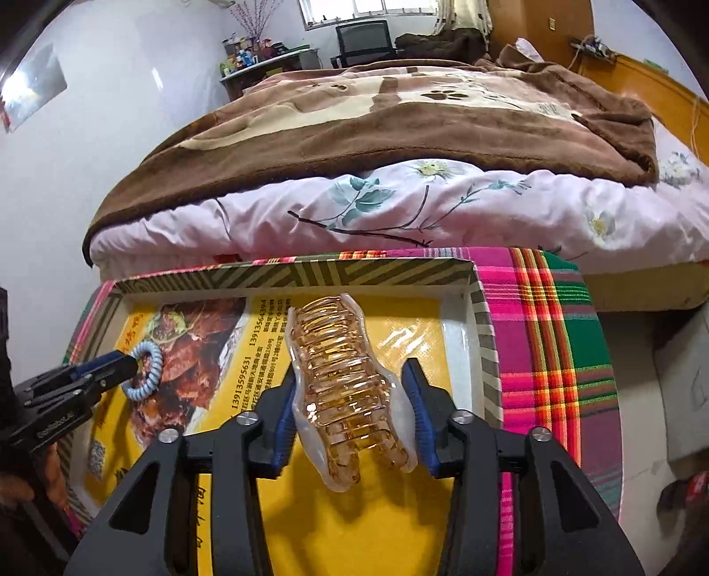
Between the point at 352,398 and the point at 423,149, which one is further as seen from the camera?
the point at 423,149

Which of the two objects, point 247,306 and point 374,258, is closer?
point 374,258

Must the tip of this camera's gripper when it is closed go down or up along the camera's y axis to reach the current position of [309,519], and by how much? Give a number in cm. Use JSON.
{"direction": "down", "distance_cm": 7.4}

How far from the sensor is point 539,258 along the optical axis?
0.548 feet

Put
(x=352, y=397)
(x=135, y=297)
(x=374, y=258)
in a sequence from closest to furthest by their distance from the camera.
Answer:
(x=352, y=397) → (x=374, y=258) → (x=135, y=297)

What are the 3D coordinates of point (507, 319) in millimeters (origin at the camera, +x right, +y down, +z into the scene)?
(95, 14, 147)

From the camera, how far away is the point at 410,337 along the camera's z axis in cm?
15.2

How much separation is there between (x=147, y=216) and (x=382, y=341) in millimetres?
570

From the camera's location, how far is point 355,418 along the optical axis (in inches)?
3.32

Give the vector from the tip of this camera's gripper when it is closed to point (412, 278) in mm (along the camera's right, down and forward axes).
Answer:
(33, -47, 23)

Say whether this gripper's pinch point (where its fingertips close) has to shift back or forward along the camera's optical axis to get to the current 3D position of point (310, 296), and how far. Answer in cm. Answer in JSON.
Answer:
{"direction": "forward", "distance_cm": 4.6}

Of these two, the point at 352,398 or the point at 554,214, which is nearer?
the point at 352,398

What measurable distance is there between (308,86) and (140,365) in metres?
1.07

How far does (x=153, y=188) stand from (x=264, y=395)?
0.66 m

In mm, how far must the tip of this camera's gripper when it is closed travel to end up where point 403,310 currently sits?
52

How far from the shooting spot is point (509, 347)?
0.14 m

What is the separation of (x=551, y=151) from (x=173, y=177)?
0.81 m

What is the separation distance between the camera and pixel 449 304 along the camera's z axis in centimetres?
15.5

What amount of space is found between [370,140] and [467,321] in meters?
0.40

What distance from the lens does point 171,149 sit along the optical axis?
534 millimetres

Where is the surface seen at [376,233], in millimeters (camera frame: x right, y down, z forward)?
(31, -81, 339)

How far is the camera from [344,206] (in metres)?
0.34

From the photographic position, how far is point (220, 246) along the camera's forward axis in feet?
1.34

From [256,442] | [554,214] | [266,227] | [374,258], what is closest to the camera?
[256,442]

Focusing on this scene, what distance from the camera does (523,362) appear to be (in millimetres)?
130

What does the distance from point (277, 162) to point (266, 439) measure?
1.530 ft

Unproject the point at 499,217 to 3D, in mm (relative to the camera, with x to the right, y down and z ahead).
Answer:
(180, -98, 290)
